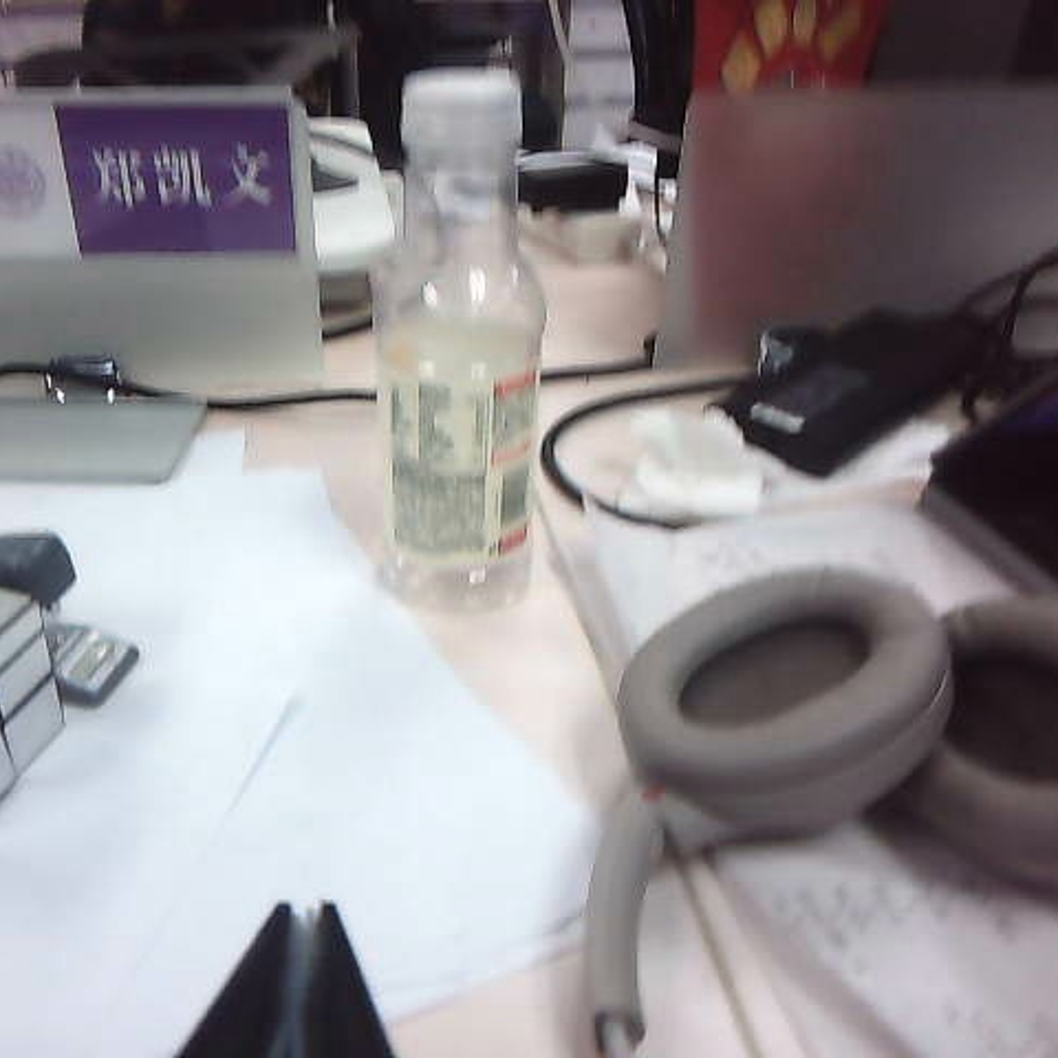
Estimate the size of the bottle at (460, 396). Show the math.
Actual span: about 20.0 cm
Edges: (460, 71), (460, 607)
Span in pixels = 607 - 71 = 536 px
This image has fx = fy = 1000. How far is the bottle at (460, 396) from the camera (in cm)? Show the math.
Depth = focal length * actual span / span in pixels = 1000 * 20.0 / 536 = 37.3 cm
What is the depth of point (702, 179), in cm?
58.1
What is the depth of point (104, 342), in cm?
59.6
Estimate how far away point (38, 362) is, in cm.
60.1
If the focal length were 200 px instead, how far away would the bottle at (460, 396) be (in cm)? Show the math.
Depth = focal length * actual span / span in pixels = 200 * 20.0 / 536 = 7.5 cm
